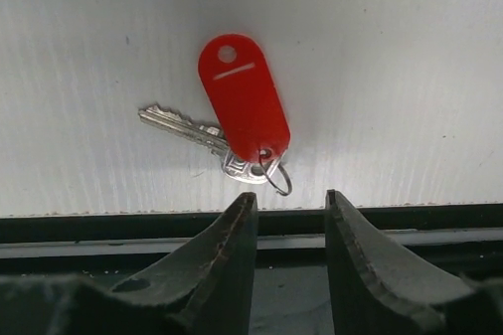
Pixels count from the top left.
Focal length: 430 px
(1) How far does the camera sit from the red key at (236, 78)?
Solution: Approx. 5.6 inches.
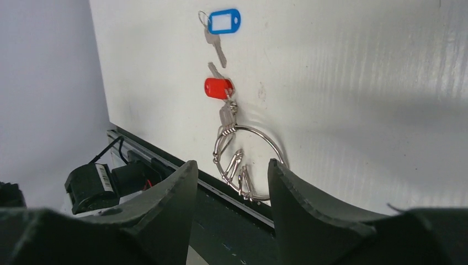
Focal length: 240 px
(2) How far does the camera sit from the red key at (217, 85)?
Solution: Approx. 10.2 inches.
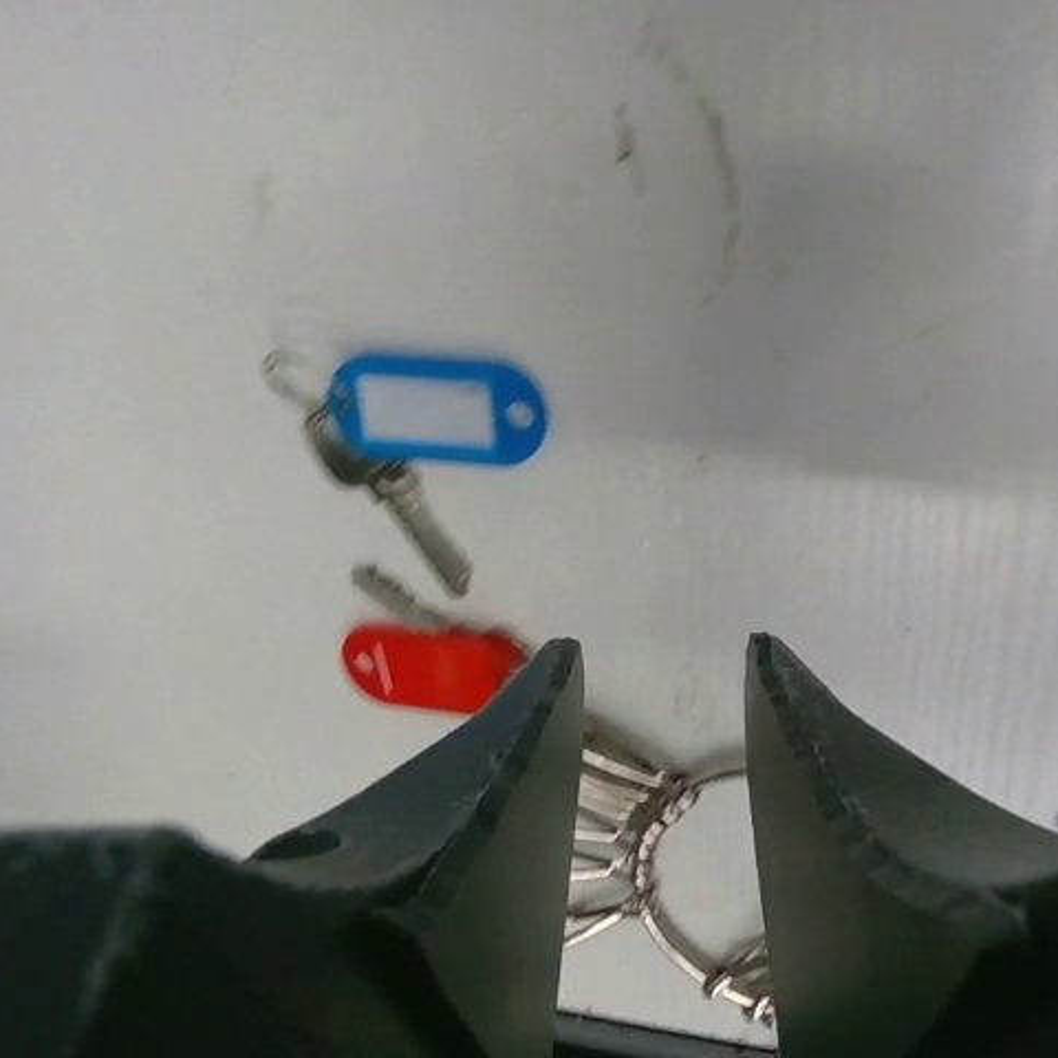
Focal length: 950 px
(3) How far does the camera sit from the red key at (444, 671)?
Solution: Approx. 9.0 inches.
